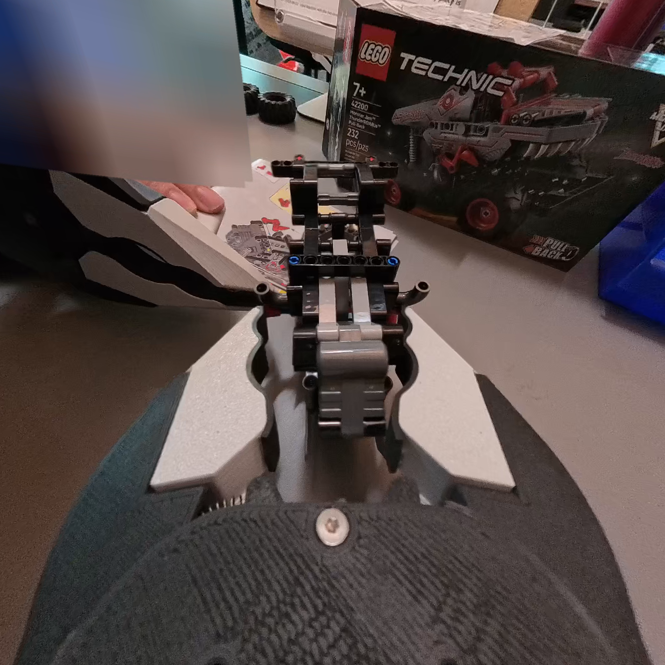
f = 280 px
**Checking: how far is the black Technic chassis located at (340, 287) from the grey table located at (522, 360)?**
Just about 6.5 inches.

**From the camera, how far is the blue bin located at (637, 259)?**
It's 8.8 inches away.

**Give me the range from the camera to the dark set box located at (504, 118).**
Somewhere near 8.7 inches.

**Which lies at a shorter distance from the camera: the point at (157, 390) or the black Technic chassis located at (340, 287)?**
The black Technic chassis located at (340, 287) sits closer.

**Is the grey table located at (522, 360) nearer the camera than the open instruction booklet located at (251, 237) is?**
yep

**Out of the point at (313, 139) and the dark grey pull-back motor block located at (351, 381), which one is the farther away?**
I think the point at (313, 139).

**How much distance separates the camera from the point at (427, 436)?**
Close to 2.7 inches.

